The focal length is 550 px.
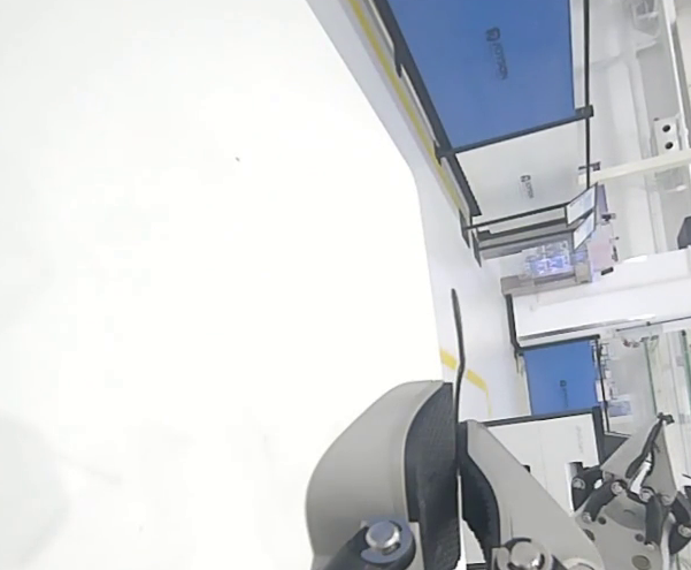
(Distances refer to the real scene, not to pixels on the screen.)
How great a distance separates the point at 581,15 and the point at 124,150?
9.491 feet

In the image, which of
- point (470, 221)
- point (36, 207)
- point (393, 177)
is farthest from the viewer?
point (470, 221)

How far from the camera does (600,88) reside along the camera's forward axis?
510.6cm

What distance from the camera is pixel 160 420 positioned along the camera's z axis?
25.6cm

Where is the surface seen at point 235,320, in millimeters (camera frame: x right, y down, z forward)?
(-64, 24, 332)

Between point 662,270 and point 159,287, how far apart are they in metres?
4.055

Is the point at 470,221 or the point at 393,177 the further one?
the point at 470,221

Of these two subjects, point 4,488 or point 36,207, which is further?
point 36,207

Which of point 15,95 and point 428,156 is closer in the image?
point 15,95

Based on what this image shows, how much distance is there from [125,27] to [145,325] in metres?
0.149

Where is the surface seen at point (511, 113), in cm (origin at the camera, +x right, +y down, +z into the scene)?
(97.0, -96.6, 317.9)

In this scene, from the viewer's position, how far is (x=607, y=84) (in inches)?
201.39

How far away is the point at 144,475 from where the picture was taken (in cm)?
23.8

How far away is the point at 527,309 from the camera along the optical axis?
4.014 m

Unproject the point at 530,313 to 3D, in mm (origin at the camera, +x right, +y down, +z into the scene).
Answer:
(1465, 202, 3992)

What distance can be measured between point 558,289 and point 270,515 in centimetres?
401.0

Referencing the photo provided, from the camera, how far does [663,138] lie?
16.358ft

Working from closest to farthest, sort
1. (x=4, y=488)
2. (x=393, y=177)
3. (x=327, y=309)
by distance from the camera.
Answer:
(x=4, y=488), (x=327, y=309), (x=393, y=177)

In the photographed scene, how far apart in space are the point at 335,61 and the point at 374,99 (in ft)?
7.177

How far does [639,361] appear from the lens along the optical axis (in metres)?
4.532

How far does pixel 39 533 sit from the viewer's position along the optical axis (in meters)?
0.192

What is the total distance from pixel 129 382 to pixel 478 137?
338.7cm

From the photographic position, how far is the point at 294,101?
480 mm
